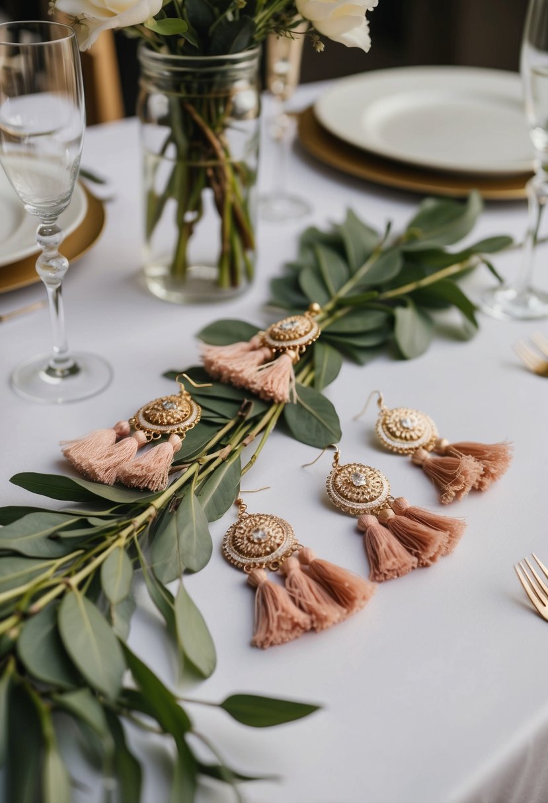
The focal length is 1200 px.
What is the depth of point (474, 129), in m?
1.126
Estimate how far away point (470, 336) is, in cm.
87.2
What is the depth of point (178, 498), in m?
0.708
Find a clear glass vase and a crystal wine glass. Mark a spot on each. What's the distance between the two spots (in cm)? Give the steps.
Clear glass vase: at (198, 172), depth ≈ 85.4 cm
Crystal wine glass: at (283, 125), depth ≈ 102.4 cm
Difference in the image plane ≈ 9.5 cm
Depth difference = 102.4 - 85.4 = 17.0 cm
Distance = sqrt(difference in the image plane^2 + depth difference^2) = sqrt(9.5^2 + 17.0^2) = 19.5 cm
